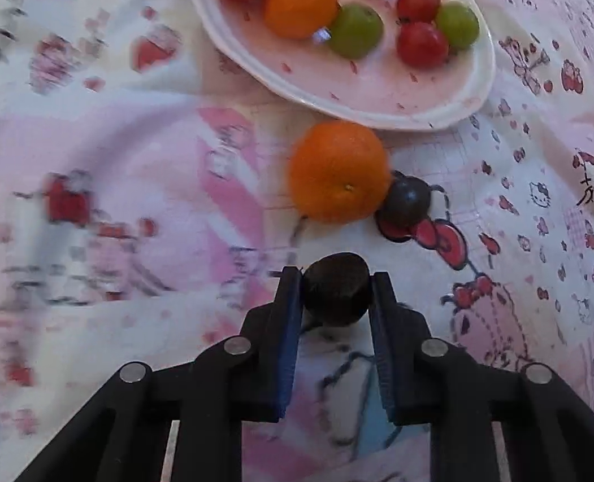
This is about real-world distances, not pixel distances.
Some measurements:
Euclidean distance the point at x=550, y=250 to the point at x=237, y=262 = 0.18 meters
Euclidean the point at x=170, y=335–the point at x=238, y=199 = 0.06 meters
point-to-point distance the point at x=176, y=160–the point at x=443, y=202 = 0.13 meters
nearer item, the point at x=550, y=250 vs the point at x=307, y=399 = the point at x=307, y=399
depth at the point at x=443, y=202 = 0.17 meters
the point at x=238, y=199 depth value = 0.15 meters
